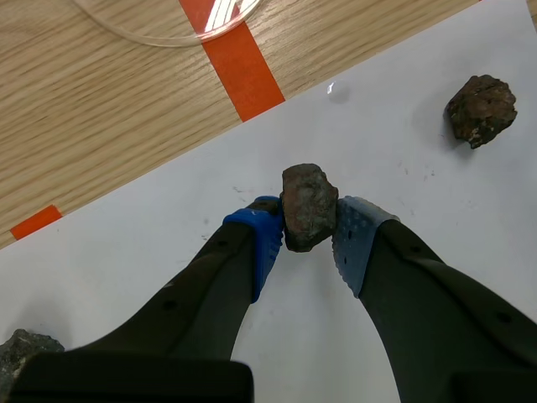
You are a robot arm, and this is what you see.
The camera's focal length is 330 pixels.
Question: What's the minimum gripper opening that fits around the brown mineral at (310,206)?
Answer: About 0.8 in.

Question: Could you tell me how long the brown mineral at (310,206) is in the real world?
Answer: About 1.3 in.

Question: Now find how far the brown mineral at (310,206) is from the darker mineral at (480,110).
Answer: About 2.9 in.

